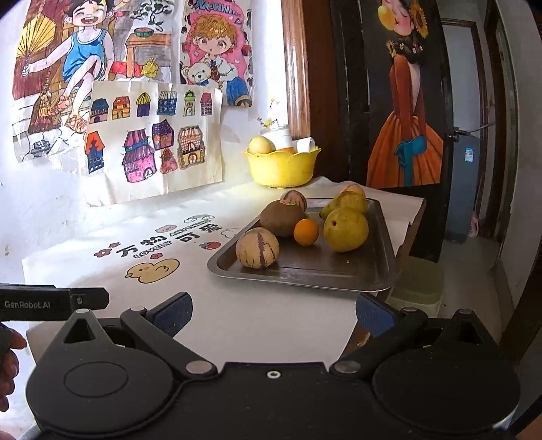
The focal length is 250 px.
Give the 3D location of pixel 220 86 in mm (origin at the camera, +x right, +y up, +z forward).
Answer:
(-142, 391, 581)

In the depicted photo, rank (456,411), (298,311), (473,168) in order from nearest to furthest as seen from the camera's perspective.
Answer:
(456,411) < (298,311) < (473,168)

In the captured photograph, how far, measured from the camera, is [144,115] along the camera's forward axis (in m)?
0.44

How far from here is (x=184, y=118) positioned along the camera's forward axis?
52.7 centimetres

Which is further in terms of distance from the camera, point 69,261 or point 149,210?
point 149,210

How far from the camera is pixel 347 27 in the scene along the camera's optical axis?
27.63 inches

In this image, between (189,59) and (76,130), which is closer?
(76,130)

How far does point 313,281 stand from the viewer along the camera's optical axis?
0.23 m

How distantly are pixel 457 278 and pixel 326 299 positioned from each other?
148.5 cm

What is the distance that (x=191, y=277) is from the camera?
0.888ft

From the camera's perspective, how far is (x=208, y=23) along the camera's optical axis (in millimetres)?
484

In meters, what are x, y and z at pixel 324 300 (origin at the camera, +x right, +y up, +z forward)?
(0.046, -0.061, 0.221)

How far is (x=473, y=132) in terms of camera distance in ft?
5.23

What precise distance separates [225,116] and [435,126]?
1063 mm

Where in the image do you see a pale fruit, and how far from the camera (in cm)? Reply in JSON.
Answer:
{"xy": [260, 146], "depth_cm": 57.9}

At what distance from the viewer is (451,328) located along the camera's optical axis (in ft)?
0.21

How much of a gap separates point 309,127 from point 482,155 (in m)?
1.90

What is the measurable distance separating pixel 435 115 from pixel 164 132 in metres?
1.25
